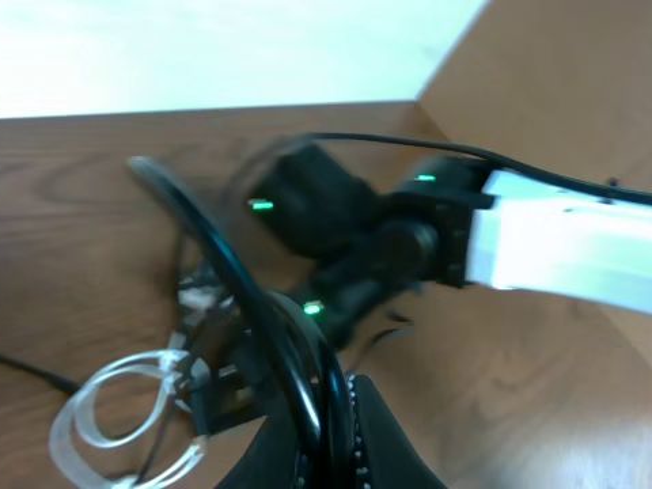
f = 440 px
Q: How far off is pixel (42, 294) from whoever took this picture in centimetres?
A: It's roughly 38.5cm from the lens.
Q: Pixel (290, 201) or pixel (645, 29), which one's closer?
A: Pretty sure it's pixel (290, 201).
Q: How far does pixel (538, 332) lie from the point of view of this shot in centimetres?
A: Maybe 70.7cm.
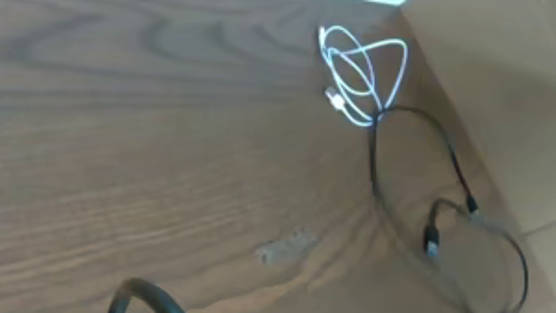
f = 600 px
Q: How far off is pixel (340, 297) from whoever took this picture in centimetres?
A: It's roughly 55.8cm from the lens.
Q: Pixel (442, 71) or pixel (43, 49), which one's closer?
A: Pretty sure it's pixel (43, 49).
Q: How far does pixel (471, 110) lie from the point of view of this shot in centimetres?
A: Maybe 94.4cm.
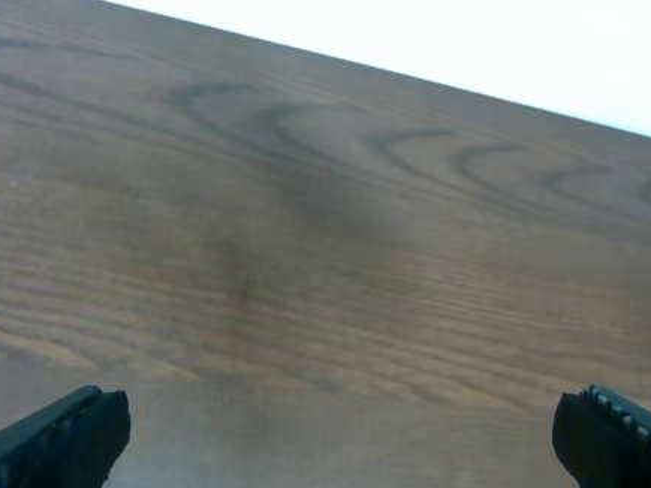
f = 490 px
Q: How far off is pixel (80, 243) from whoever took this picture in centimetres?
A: It's roughly 38.7cm from the lens.
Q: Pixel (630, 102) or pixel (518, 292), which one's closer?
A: Pretty sure it's pixel (518, 292).
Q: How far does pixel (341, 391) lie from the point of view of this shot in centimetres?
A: Maybe 38.6cm.
